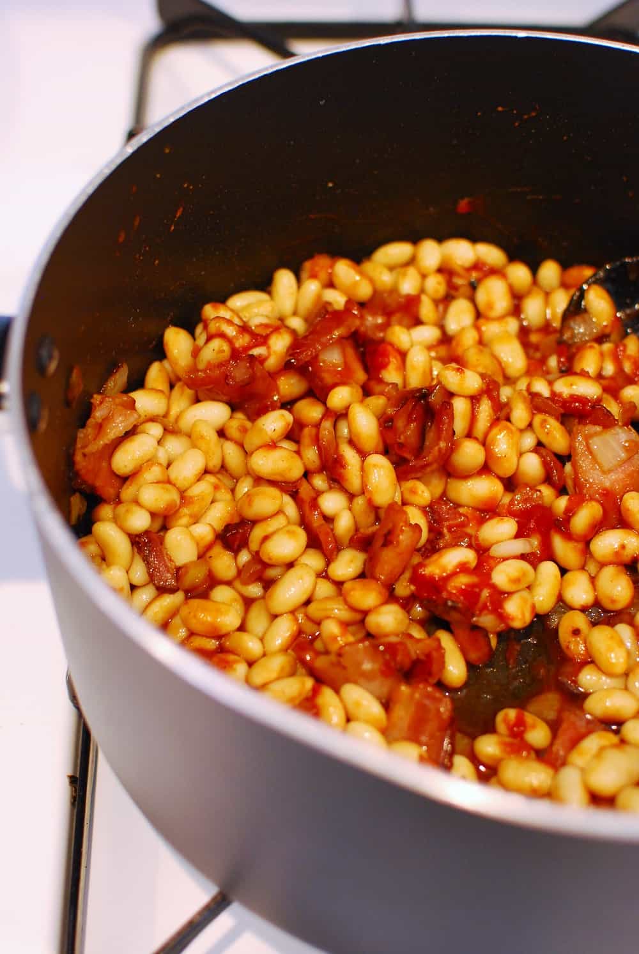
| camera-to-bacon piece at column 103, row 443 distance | 0.372 meters |
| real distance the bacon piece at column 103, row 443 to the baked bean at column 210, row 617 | 0.055 meters |
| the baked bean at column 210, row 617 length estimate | 0.016 meters |
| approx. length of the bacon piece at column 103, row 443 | 0.027 meters |
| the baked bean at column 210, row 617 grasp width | 0.009 meters |
